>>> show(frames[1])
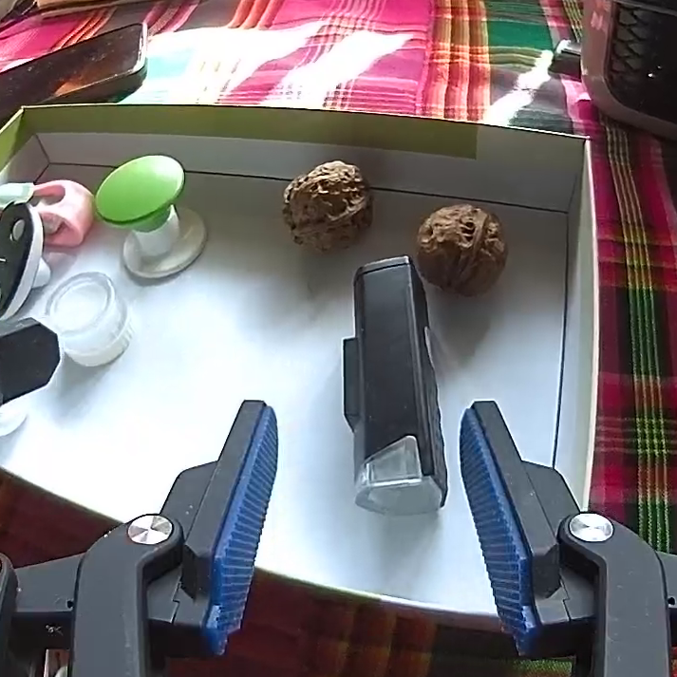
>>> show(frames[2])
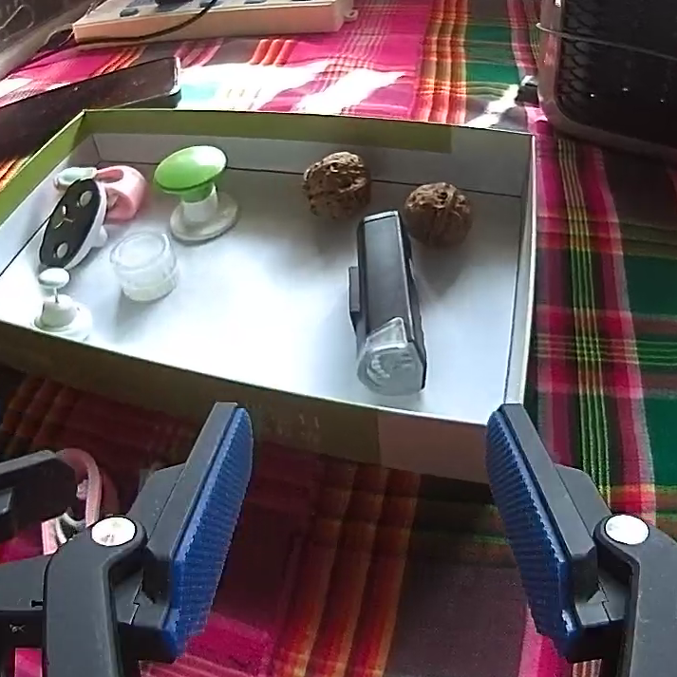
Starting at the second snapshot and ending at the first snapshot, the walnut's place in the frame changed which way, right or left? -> right
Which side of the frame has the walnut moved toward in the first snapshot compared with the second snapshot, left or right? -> right
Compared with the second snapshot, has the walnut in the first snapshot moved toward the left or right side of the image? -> right
